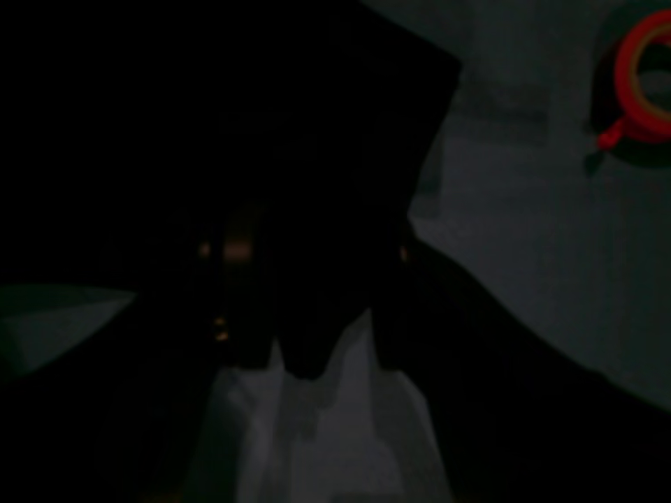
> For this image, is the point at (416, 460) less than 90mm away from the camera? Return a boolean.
False
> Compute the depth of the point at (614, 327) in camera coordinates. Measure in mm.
166
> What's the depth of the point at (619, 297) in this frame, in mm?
166
